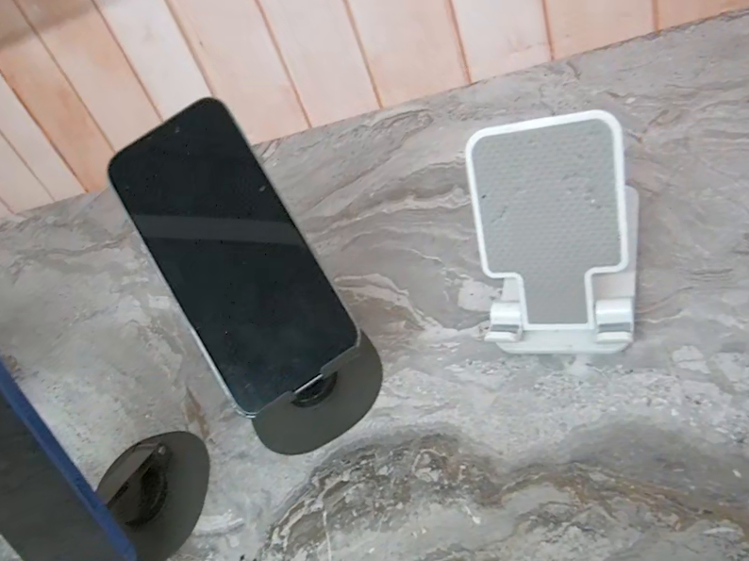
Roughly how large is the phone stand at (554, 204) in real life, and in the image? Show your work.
Physical size ≈ 10.6 cm
Edges: (545, 119), (570, 353)
Apparent size = √((570 − 545)² + (353 − 119)²) = 235 px
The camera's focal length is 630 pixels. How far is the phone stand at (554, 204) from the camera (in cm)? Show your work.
Distance = focal length × physical size ÷ apparent size = 630 × 10.6 ÷ 235 = 28.4 cm
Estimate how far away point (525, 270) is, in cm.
30.3
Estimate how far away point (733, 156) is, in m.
0.348
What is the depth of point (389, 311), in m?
0.383
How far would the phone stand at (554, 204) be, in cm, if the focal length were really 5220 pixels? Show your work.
Distance = focal length × physical size ÷ apparent size = 5220 × 10.6 ÷ 235 = 235.5 cm
